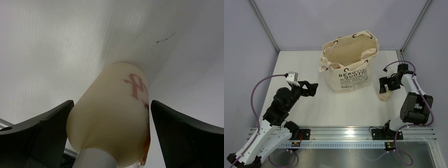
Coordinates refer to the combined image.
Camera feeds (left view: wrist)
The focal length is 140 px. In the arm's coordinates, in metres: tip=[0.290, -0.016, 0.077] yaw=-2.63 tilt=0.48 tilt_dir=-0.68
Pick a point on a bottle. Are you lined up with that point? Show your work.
Bottle: pixel (112, 115)
Spot straight below the gripper: (111, 103)
Error right in the image ≈ 0.010 m
Error up in the image ≈ 0.021 m, after correcting for the viewing angle (in raw pixels, the point is below the landing spot)
Image right, in the arm's axes = (cos(yaw), sin(yaw)) = (cos(-2.63), sin(-2.63)) = (-0.872, -0.490)
Image up, in the arm's axes = (-sin(yaw), cos(yaw)) = (0.490, -0.872)
Move = error right * image right + error up * image up = 0.010 * (-0.872, -0.490) + 0.021 * (0.490, -0.872) = (0.002, -0.023) m
New position = tip + move = (0.290, -0.016) + (0.002, -0.023) = (0.292, -0.039) m
Distance to move = sqrt(0.002^2 + (-0.023)^2) = 0.023 m
Lined up (within 0.02 m)? 0.023 >= 0.02, so no
